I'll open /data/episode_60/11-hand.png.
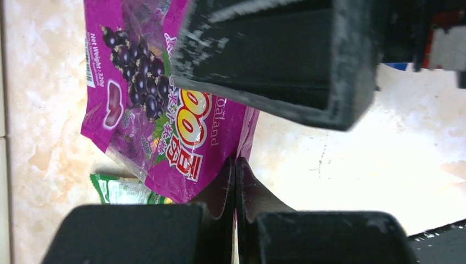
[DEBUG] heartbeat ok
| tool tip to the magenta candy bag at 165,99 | 6.0 centimeters |
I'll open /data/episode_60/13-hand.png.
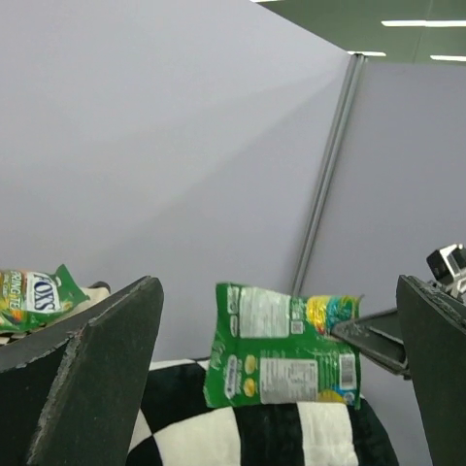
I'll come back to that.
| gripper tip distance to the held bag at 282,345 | 30.3 centimeters |
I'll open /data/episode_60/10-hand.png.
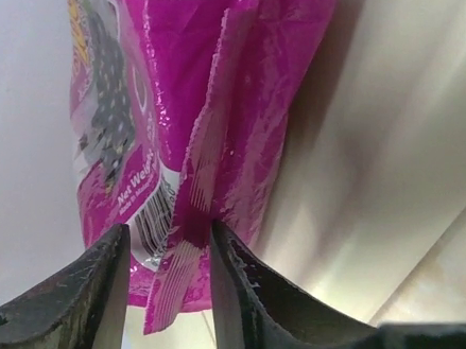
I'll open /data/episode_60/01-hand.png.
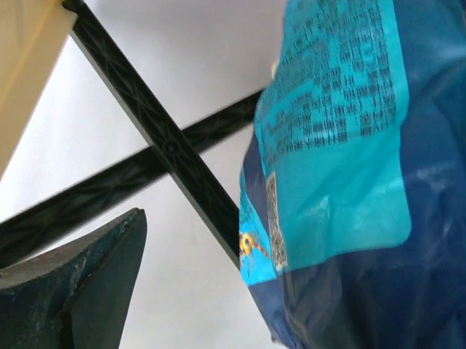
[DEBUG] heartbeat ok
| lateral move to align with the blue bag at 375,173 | Right by 3.4 centimeters |
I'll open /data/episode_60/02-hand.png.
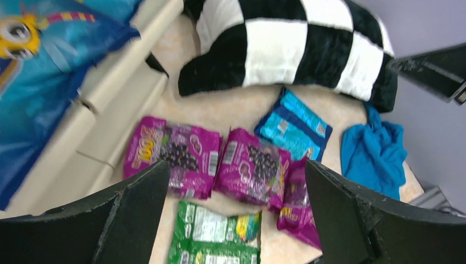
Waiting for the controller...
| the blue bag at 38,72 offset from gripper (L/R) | Left by 16.9 centimeters |
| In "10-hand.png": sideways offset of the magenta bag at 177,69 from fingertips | Right by 0.3 centimeters |
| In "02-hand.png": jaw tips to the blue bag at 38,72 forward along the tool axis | 8.6 centimeters |
